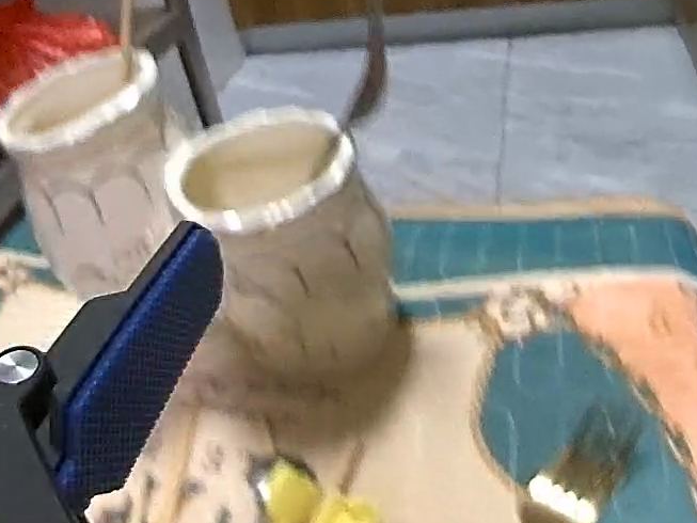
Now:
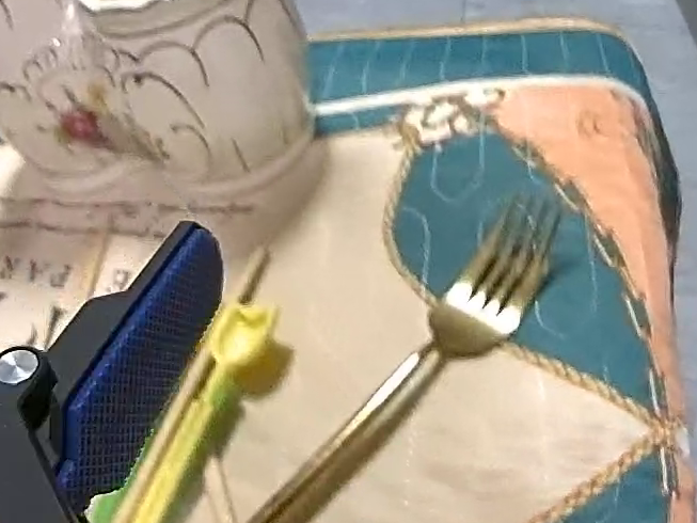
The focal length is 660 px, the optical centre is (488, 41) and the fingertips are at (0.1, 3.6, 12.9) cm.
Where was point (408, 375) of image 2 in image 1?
out of view
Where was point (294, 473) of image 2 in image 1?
out of view
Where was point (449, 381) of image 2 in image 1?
out of view
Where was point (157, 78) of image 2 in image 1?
[258, 289]
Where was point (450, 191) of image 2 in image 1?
[533, 387]
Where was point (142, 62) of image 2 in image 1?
[243, 274]
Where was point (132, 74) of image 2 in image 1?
[231, 280]
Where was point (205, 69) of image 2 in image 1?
[303, 277]
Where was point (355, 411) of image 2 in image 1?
out of view
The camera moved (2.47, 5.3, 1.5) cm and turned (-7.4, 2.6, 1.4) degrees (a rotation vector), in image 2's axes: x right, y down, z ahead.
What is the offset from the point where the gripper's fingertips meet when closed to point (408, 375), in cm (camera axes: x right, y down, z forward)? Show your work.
In image 1: out of view, so can't triangulate
Estimated depth ≈ 18.1 cm
Right of the camera ≈ -2.4 cm
Down from the camera ≈ 10.2 cm
From the fingertips = (right, down, depth) − fingertips = (-2.4, 10.2, 18.1) − (0.1, 3.6, 12.9) = (-2.5, 6.6, 5.2) cm
Between the fingers? no
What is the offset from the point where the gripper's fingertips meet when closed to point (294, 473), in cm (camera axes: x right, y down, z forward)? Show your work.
In image 1: out of view, so can't triangulate
Estimated depth ≈ 15.4 cm
Right of the camera ≈ -5.6 cm
Down from the camera ≈ 12.5 cm
From the fingertips = (right, down, depth) − fingertips = (-5.6, 12.5, 15.4) − (0.1, 3.6, 12.9) = (-5.7, 8.9, 2.5) cm
Between the fingers? no
